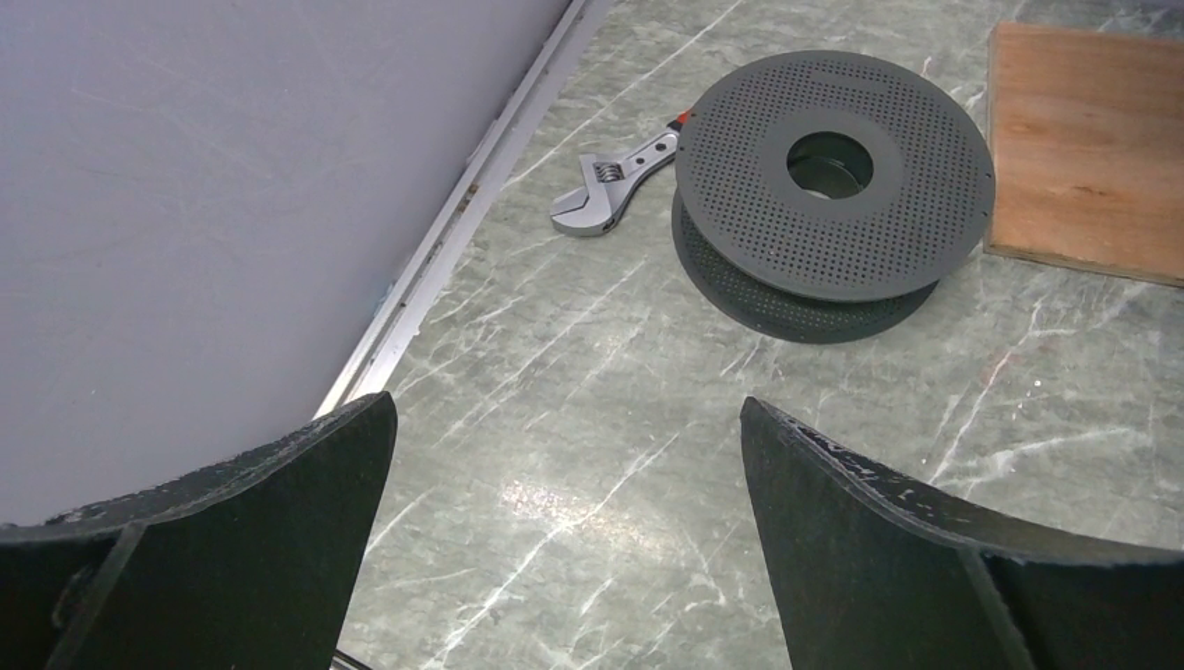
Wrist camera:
Prompt: The grey spool near [824, 122]: how wide in mm?
Response: 197mm

Prompt: So how far away from us is the grey spool near [824, 122] in this picture in mm?
Response: 401mm

Prompt: Looking at this photo, what's the depth of the wrench in mm?
Response: 450mm

Prompt: How far from the grey spool near [824, 122] is the wrench near [589, 208] in mm?
Response: 171mm

